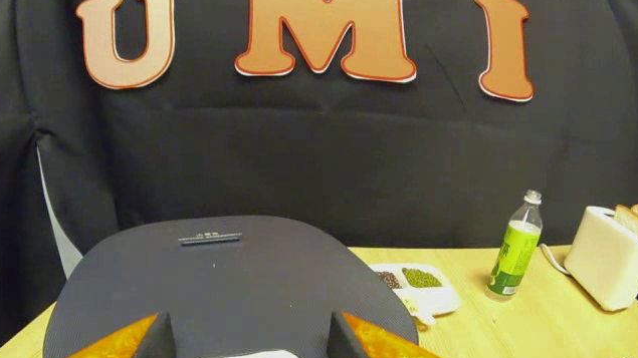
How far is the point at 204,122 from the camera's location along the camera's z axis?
67.2 cm

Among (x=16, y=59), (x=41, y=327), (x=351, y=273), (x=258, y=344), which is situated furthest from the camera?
(x=16, y=59)

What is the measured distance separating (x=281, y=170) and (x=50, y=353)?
0.61m

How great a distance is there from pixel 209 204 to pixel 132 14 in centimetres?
58.3

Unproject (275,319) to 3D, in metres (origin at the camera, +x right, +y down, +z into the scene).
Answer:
(-0.021, 0.090, 0.163)

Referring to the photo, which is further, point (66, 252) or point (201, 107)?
point (66, 252)

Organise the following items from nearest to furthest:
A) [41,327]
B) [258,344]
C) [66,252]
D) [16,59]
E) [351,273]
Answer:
[258,344] → [351,273] → [41,327] → [16,59] → [66,252]

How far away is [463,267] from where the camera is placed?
60.6cm

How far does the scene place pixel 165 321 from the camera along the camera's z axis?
0.412ft

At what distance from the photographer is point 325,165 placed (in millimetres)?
691

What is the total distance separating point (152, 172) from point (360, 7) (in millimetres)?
666

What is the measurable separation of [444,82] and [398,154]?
21.2 centimetres

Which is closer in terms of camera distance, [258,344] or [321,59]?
[258,344]

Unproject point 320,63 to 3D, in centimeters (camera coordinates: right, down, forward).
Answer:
(1.2, -26.8, 62.2)

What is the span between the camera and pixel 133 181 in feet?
2.50

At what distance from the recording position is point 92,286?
0.540ft

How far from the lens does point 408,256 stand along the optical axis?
0.66 metres

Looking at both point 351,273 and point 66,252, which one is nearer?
point 351,273

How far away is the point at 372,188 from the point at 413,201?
0.345ft

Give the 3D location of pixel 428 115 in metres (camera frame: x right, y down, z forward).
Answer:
(0.242, -0.154, 0.658)

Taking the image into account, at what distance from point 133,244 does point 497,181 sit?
762 millimetres

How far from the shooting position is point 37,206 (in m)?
0.68

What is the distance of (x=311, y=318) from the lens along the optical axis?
167 mm
